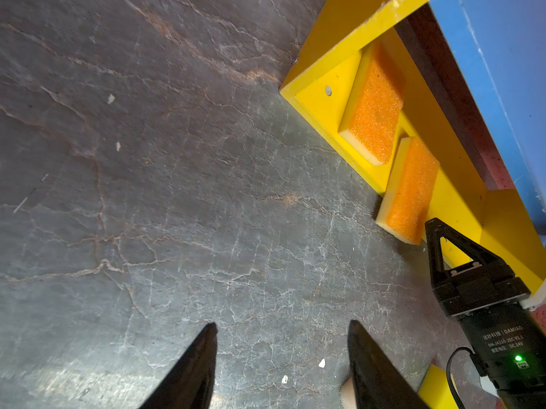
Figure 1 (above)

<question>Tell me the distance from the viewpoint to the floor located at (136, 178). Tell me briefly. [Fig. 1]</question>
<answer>Somewhere near 16.3 cm.</answer>
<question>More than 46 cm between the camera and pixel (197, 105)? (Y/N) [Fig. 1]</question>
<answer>N.</answer>
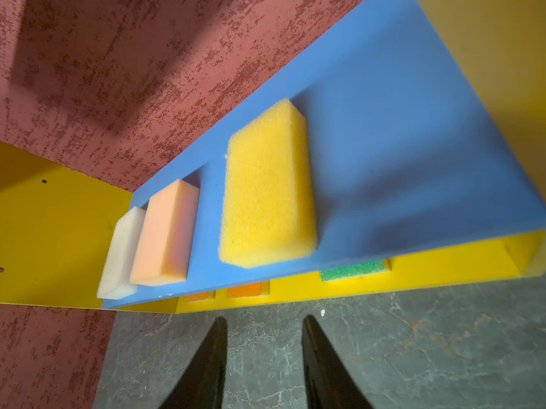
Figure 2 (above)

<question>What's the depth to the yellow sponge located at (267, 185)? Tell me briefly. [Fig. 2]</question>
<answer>I'd say 15.6 cm.</answer>
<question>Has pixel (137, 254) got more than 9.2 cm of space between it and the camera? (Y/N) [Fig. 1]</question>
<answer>Y.</answer>
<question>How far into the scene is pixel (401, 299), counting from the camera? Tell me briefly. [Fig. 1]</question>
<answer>I'd say 32.6 cm.</answer>
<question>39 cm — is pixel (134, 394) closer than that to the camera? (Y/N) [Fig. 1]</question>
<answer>Y.</answer>
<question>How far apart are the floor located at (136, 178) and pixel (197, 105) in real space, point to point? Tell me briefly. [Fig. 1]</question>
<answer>Roughly 7.0 cm.</answer>
